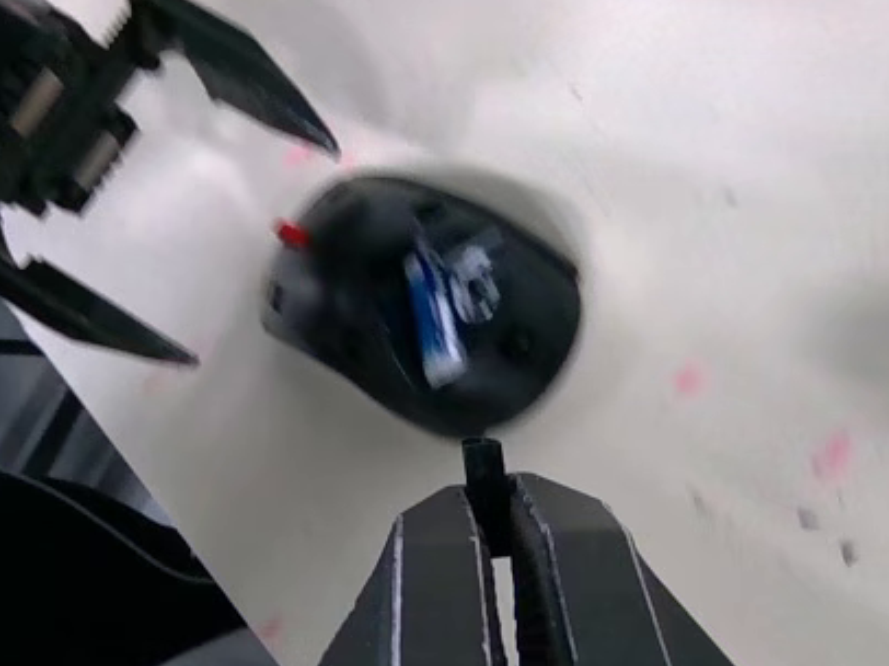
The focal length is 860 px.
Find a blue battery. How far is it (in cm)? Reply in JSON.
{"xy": [432, 309], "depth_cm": 21.7}
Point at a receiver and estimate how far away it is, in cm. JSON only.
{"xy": [480, 458], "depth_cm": 10.2}
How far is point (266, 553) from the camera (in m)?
0.254
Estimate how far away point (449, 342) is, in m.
0.216
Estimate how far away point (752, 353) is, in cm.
18.8
